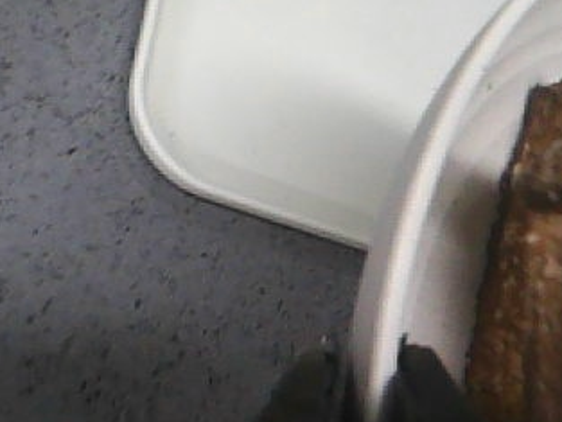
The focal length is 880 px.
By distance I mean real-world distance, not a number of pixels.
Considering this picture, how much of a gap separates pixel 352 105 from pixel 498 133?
0.677 ft

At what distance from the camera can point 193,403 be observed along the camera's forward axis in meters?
0.28

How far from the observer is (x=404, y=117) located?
0.38 metres

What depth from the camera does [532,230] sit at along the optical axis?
14.1 cm

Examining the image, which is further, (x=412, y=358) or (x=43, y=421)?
(x=43, y=421)

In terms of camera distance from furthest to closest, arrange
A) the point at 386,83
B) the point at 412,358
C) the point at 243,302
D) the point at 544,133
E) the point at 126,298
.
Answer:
the point at 386,83 > the point at 243,302 > the point at 126,298 > the point at 544,133 > the point at 412,358

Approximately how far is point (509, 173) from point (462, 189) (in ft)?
0.04

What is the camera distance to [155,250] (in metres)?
0.29

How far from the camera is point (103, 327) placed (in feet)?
0.88

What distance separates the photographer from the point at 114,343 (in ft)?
0.88

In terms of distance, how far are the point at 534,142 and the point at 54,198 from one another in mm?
168

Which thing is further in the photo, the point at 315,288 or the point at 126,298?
the point at 315,288

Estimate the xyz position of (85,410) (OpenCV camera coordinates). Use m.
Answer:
(-0.055, 0.056, 0.257)

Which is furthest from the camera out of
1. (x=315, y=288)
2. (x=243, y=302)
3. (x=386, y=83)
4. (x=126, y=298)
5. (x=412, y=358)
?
(x=386, y=83)

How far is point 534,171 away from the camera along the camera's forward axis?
14.3cm

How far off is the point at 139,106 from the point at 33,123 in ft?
0.11

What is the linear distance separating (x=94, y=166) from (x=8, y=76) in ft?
0.12

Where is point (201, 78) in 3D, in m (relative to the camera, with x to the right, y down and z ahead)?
(-0.029, -0.049, 0.327)

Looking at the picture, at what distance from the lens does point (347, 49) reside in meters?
0.37

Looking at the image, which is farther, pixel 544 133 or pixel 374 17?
pixel 374 17

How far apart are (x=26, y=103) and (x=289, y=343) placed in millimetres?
116

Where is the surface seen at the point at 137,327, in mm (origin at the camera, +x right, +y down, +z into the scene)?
(-44, 36, 275)

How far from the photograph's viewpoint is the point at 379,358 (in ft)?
0.36
